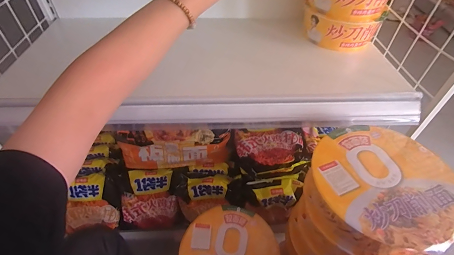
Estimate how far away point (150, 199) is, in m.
0.602
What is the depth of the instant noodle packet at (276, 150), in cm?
56.2
